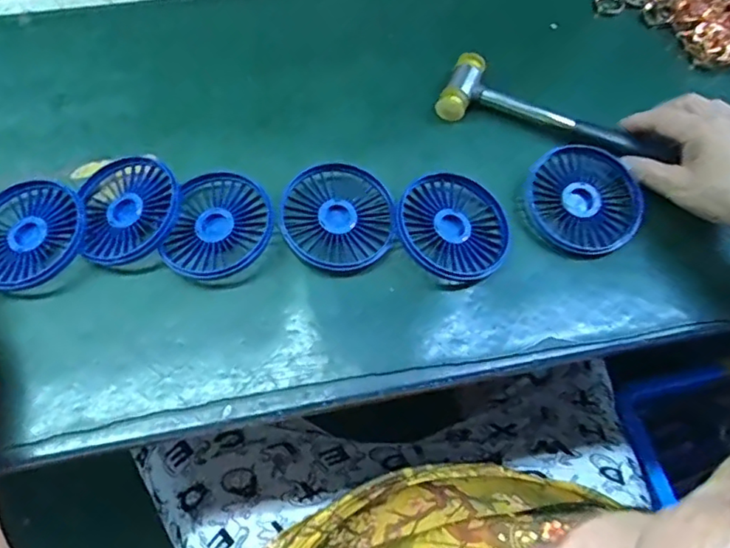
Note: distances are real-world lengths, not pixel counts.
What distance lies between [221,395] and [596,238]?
303 mm

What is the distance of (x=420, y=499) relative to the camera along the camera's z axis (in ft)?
1.357

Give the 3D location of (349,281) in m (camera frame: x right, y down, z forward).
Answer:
(-0.012, 0.006, 0.423)

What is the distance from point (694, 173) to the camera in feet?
1.403

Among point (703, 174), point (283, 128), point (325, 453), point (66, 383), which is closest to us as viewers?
point (66, 383)

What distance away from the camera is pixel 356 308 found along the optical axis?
16.54 inches

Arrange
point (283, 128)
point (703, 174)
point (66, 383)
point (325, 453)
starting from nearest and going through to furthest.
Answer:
point (66, 383), point (703, 174), point (283, 128), point (325, 453)

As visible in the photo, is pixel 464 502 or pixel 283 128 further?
pixel 283 128

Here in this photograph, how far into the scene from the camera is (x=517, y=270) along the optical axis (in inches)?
17.22

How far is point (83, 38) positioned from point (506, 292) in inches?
16.65

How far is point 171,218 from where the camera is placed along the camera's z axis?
16.28 inches

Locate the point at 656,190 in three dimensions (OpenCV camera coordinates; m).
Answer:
(0.221, -0.063, 0.450)

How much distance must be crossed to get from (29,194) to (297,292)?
0.217 meters

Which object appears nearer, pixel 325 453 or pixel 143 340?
pixel 143 340

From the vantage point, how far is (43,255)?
404 millimetres

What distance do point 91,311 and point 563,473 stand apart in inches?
17.86

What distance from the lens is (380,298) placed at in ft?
1.394

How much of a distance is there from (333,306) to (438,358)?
0.084 metres

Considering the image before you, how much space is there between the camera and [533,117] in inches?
19.16

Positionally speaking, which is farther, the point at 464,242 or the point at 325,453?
the point at 325,453

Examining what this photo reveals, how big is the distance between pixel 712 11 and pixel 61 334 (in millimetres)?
627

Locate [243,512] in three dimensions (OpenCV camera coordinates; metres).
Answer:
(-0.110, 0.217, 0.516)

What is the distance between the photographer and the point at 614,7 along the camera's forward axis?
0.562 metres
